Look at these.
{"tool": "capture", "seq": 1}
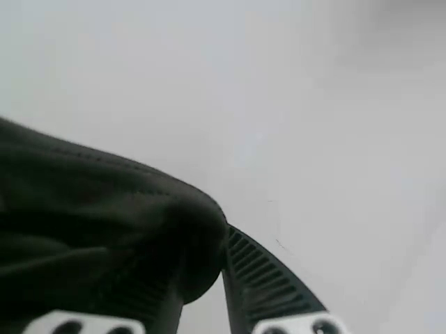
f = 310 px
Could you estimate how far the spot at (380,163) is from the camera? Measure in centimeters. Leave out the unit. 47.8
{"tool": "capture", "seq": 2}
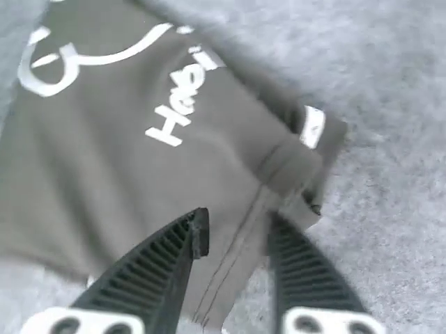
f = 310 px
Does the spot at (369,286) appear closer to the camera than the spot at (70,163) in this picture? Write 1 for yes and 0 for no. 0
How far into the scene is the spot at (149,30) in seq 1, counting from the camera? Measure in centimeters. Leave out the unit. 37.2
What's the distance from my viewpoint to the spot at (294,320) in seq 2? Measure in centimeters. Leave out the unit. 7.4
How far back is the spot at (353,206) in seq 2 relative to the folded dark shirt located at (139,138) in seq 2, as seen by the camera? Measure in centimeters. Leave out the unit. 4.8
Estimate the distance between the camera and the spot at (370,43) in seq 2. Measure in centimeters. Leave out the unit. 18.5
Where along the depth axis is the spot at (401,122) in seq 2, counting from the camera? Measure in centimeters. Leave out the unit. 19.7
